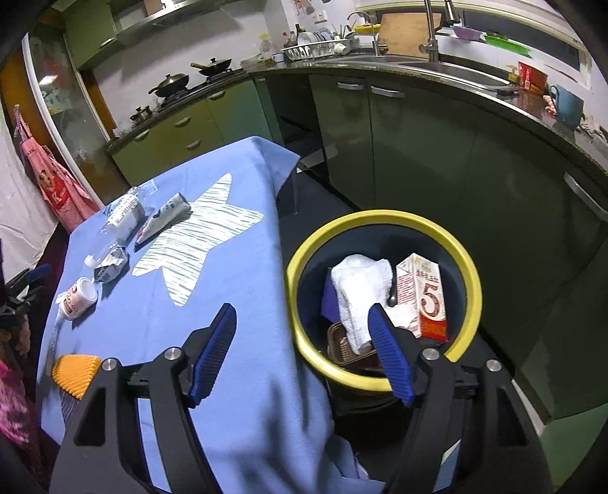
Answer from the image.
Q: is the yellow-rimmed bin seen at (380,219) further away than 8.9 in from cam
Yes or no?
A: Yes
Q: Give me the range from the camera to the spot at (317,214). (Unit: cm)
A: Estimated at 134.0 cm.
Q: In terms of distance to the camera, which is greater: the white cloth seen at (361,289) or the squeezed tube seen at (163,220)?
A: The squeezed tube is further.
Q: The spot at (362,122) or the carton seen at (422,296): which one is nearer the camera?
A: The closer one is the carton seen at (422,296).
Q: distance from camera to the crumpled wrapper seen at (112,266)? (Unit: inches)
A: Depth: 10.6 in.
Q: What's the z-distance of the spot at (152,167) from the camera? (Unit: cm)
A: About 151.6 cm from the camera.
